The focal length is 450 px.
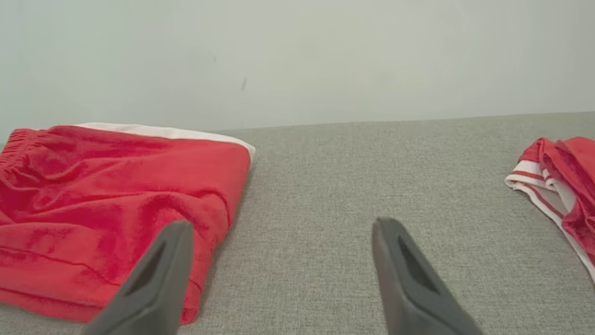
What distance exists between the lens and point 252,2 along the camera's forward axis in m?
0.57

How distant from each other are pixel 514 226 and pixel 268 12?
0.41m

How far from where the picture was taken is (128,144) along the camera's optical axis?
331 mm

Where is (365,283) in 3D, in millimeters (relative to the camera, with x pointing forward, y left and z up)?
(240, -37, -64)

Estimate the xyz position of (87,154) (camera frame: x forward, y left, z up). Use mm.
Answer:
(321, 148, 9)

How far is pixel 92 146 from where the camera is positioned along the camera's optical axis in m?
0.32

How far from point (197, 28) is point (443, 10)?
0.30m

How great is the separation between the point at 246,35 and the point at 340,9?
0.397ft

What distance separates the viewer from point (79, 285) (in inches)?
8.75

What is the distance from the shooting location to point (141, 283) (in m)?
0.09

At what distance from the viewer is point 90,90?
2.068ft

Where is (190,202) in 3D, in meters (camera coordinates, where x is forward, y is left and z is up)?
(0.259, 0.062, -0.020)

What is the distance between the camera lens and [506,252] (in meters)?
0.26

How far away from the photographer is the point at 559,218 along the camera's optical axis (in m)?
0.28

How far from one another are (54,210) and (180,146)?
0.10 metres

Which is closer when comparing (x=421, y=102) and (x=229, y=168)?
(x=229, y=168)

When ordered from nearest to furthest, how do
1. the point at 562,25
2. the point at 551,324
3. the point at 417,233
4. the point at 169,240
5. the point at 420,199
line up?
1. the point at 169,240
2. the point at 551,324
3. the point at 417,233
4. the point at 420,199
5. the point at 562,25

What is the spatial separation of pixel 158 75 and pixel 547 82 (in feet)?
1.66

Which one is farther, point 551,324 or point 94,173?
point 94,173

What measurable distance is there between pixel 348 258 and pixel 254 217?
0.07 m

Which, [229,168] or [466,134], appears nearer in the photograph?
[229,168]

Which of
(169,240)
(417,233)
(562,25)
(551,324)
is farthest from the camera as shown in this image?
(562,25)

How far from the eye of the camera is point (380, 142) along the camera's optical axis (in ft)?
1.34
